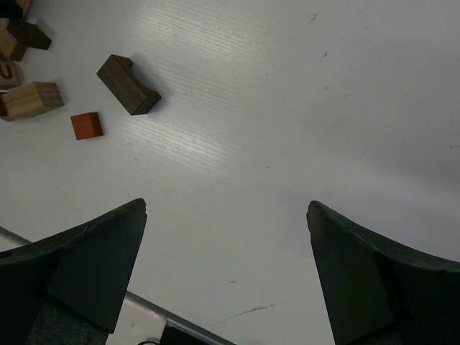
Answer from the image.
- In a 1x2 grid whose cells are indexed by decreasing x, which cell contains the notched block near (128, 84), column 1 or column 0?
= column 1
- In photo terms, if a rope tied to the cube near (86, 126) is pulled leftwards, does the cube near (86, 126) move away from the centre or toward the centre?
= away from the centre
